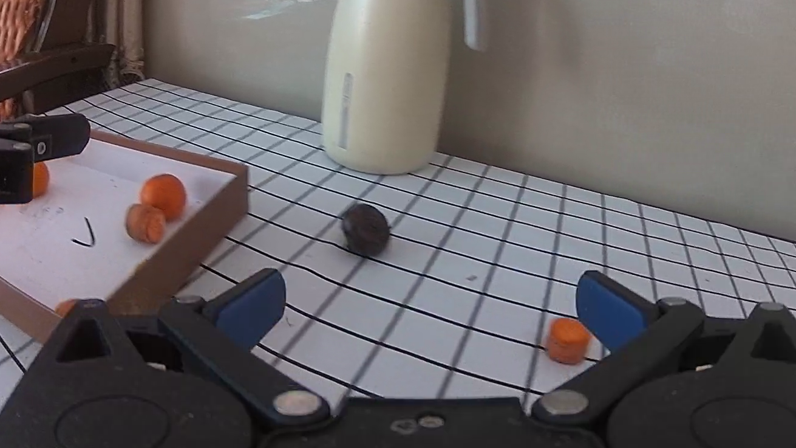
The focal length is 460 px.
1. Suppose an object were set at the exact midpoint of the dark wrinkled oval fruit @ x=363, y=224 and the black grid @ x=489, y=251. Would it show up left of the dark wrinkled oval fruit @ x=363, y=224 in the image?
no
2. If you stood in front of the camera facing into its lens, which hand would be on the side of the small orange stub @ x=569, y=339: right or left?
left
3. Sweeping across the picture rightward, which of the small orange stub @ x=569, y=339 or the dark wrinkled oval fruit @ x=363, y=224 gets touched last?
the small orange stub
